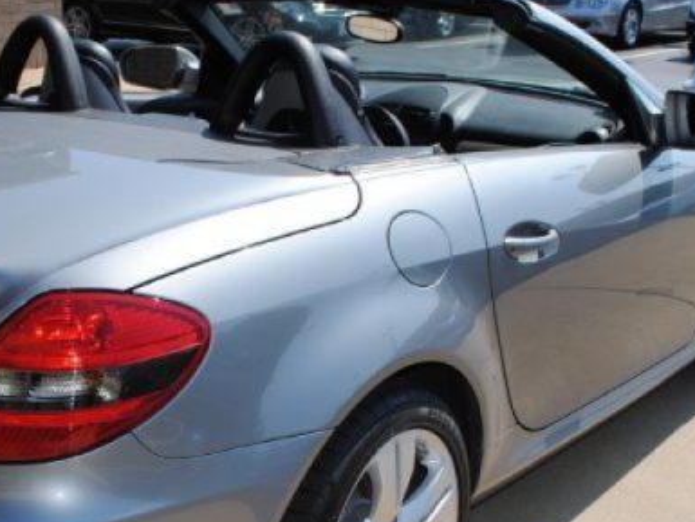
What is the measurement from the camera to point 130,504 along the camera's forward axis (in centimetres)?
231

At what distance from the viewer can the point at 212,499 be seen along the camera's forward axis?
2.41m

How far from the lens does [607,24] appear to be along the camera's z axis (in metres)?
19.6

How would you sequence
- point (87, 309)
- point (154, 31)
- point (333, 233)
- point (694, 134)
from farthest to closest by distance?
1. point (154, 31)
2. point (694, 134)
3. point (333, 233)
4. point (87, 309)

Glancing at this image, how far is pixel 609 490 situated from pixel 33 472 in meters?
2.41

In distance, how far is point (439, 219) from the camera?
3.06 metres

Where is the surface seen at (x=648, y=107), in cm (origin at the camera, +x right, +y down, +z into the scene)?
(88, -45, 409)

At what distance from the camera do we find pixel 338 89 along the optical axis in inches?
140

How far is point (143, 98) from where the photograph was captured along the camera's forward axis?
453cm

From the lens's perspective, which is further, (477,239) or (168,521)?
(477,239)

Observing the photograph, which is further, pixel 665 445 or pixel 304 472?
pixel 665 445

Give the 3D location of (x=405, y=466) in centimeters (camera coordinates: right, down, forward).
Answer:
(12, 45, 292)

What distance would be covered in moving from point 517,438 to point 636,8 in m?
17.5

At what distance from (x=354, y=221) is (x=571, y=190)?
37.8 inches

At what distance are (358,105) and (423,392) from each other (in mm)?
932

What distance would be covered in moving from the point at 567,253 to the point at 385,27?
790 mm

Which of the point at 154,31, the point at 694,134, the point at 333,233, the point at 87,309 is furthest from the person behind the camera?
the point at 154,31

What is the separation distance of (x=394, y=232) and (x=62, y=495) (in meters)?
1.00

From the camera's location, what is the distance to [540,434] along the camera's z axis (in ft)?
11.6

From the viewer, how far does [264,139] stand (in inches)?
130

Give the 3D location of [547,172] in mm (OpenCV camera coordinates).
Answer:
(511, -225, 3545)

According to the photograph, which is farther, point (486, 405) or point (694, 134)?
point (694, 134)

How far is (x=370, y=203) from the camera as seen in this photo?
291cm
